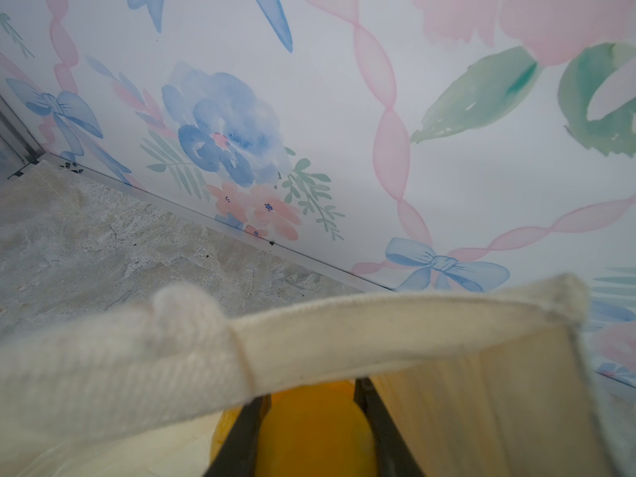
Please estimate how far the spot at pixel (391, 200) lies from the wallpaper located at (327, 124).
10.7 cm

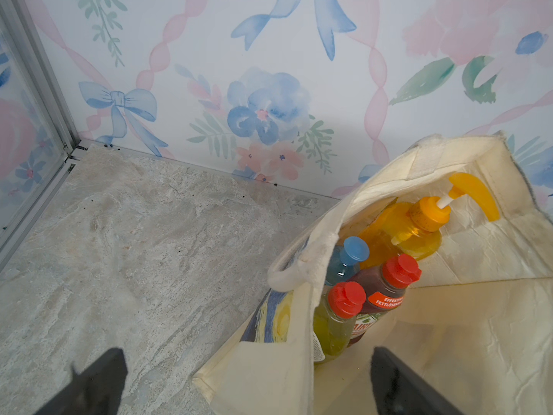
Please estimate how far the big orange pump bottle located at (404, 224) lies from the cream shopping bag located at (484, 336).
13.9 cm

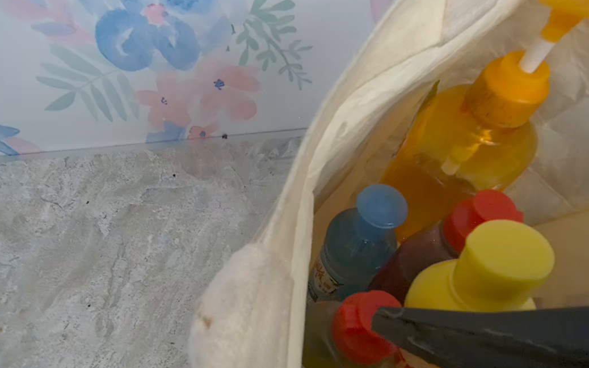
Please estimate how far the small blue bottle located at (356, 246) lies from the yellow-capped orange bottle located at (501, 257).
11.6 cm

